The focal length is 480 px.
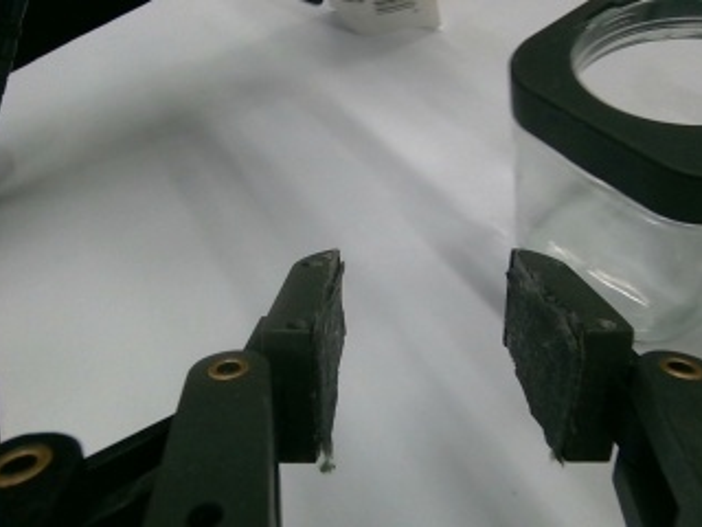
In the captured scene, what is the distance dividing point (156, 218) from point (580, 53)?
217 millimetres

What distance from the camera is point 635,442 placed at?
2.50 inches

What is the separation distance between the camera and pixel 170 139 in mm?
303

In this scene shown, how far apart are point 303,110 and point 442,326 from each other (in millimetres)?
166

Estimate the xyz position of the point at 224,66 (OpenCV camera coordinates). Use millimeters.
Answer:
(-87, -136, 337)

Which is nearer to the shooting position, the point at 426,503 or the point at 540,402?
the point at 540,402

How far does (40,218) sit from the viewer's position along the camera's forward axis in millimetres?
291

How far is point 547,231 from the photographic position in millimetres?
188

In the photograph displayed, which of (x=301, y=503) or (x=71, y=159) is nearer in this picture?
(x=301, y=503)

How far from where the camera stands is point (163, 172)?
285 millimetres

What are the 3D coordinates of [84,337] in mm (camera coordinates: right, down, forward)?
(-121, 34, 227)

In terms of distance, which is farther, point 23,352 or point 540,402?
point 23,352

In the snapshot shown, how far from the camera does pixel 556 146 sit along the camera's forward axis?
0.119m

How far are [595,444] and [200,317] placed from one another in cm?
17.6

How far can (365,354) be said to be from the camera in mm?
180

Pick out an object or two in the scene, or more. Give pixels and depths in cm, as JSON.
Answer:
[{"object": "jar", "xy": [681, 154], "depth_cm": 9.3}]

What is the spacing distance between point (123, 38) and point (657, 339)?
0.444 metres

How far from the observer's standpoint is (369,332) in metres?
0.185
